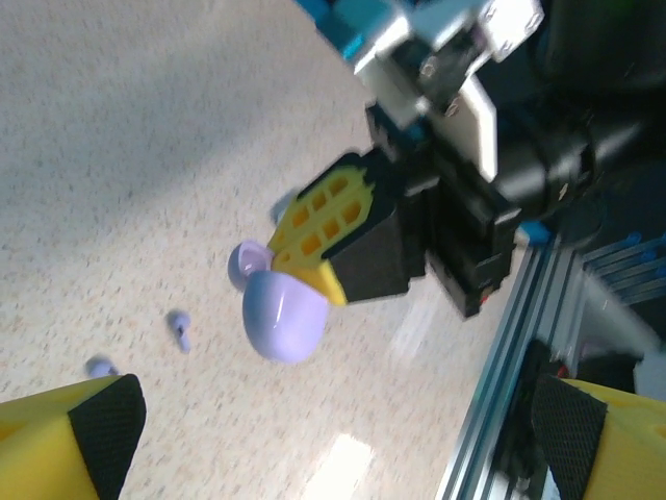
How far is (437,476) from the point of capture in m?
0.41

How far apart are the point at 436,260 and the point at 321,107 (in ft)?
1.30

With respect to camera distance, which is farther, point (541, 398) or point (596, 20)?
point (596, 20)

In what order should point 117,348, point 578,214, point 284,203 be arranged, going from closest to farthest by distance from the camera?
1. point 117,348
2. point 284,203
3. point 578,214

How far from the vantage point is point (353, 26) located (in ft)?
0.44

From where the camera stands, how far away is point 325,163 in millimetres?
501

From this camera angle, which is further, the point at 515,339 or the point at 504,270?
the point at 515,339

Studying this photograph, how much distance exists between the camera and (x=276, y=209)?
441 millimetres

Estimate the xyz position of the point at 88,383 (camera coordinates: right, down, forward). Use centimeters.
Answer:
(-5.3, 2.9, 8.7)

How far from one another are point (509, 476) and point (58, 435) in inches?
19.66

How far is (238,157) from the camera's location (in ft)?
1.46

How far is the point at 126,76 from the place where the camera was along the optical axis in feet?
1.37

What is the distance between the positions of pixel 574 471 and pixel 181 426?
0.31m

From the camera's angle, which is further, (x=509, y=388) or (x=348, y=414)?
(x=509, y=388)

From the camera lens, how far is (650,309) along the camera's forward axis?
2.218 feet

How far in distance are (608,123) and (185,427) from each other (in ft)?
1.13

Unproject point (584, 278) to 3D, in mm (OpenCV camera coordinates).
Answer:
(421, 49, 673)

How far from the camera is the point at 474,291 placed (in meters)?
0.18

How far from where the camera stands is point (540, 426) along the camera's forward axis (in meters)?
0.09

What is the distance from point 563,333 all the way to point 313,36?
0.57 m

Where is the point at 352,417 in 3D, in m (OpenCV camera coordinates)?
(0.019, 0.163, 0.393)

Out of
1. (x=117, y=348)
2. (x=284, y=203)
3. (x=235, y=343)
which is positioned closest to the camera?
(x=117, y=348)

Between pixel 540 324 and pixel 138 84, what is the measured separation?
59.3 centimetres
